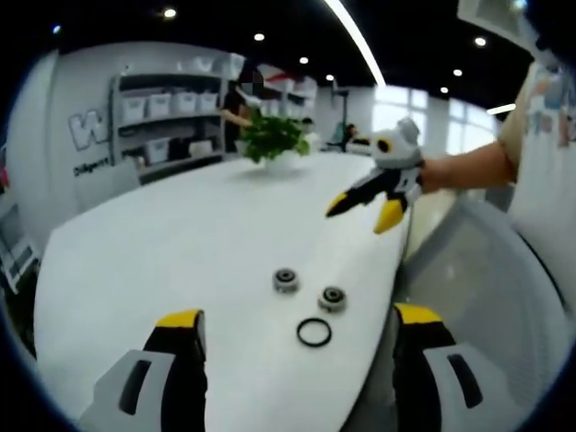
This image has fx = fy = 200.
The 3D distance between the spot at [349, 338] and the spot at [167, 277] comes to 13 inches.
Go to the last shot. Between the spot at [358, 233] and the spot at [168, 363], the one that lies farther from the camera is the spot at [358, 233].
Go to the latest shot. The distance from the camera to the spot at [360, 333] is 8 inches.
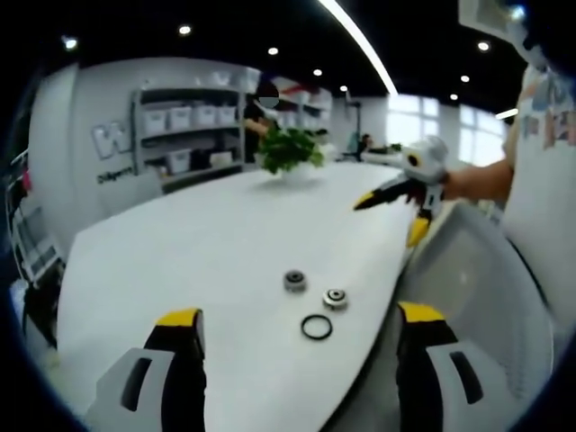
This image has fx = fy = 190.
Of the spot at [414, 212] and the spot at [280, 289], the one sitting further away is the spot at [414, 212].
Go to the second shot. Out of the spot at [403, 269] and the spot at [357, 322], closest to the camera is the spot at [357, 322].
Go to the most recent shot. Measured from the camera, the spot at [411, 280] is 12 inches away.
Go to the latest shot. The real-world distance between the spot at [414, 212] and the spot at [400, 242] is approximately 11 inches.
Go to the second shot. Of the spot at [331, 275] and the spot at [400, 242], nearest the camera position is the spot at [331, 275].
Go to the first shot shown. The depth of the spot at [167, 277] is 12 inches.
